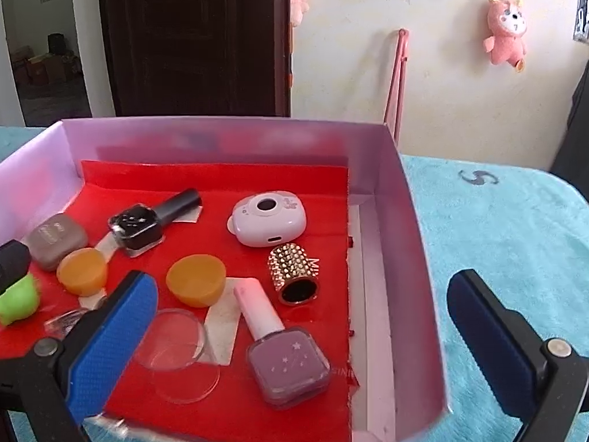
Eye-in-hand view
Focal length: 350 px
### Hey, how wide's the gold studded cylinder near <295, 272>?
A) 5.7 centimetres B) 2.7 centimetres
B

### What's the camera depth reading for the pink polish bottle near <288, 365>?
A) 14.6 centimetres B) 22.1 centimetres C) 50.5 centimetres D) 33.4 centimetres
A

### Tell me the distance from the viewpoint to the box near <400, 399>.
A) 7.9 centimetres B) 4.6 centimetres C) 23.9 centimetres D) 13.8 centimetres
D

